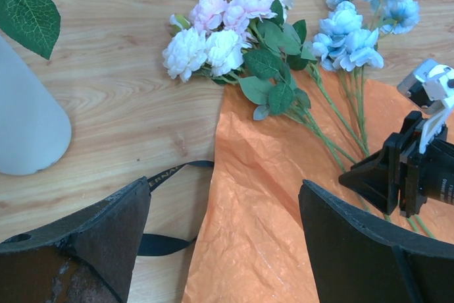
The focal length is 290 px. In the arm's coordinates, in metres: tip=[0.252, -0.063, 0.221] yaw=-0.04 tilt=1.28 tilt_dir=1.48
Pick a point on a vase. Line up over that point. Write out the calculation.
Vase: pixel (5, 119)
Going straight down, the gripper lands at: (193, 229)
Gap right in the image ≈ -0.171 m
Gap up in the image ≈ 0.071 m
Image right, in the arm's axes = (cos(yaw), sin(yaw)) = (cos(-0.04), sin(-0.04)) = (0.999, -0.040)
Image up, in the arm's axes = (-sin(yaw), cos(yaw)) = (0.040, 0.999)
Move = gap right × image right + gap up × image up = -0.171 × (0.999, -0.040) + 0.071 × (0.040, 0.999) = (-0.168, 0.078) m
New position = tip + move = (0.252, -0.063) + (-0.168, 0.078) = (0.084, 0.015) m
Distance to move = √((-0.168)² + 0.078²) = 0.185 m
Lined up before moving (within 0.02 m)? 0.185 ≥ 0.02, so no
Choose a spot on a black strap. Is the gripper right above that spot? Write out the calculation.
Black strap: pixel (158, 246)
Going straight down, the gripper lands at: (193, 229)
Gap right in the image ≈ -0.039 m
Gap up in the image ≈ -0.020 m
Image right, in the arm's axes = (cos(yaw), sin(yaw)) = (cos(-0.04), sin(-0.04)) = (0.999, -0.040)
Image up, in the arm's axes = (-sin(yaw), cos(yaw)) = (0.040, 0.999)
Move = gap right × image right + gap up × image up = -0.039 × (0.999, -0.040) + (-0.020) × (0.040, 0.999) = (-0.040, -0.018) m
New position = tip + move = (0.252, -0.063) + (-0.040, -0.018) = (0.212, -0.081) m
Distance to move = √((-0.040)² + (-0.018)²) = 0.044 m
Lined up (within 0.02 m)? 0.044 ≥ 0.02, so no
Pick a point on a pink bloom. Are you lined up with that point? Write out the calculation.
Pink bloom: pixel (204, 16)
Going straight down, the gripper lands at: (193, 229)
Gap right in the image ≈ -0.003 m
Gap up in the image ≈ 0.284 m
Image right, in the arm's axes = (cos(yaw), sin(yaw)) = (cos(-0.04), sin(-0.04)) = (0.999, -0.040)
Image up, in the arm's axes = (-sin(yaw), cos(yaw)) = (0.040, 0.999)
Move = gap right × image right + gap up × image up = -0.003 × (0.999, -0.040) + 0.284 × (0.040, 0.999) = (0.008, 0.284) m
New position = tip + move = (0.252, -0.063) + (0.008, 0.284) = (0.260, 0.221) m
Distance to move = √(0.008² + 0.284²) = 0.284 m
Lined up (within 0.02 m)? 0.284 ≥ 0.02, so no
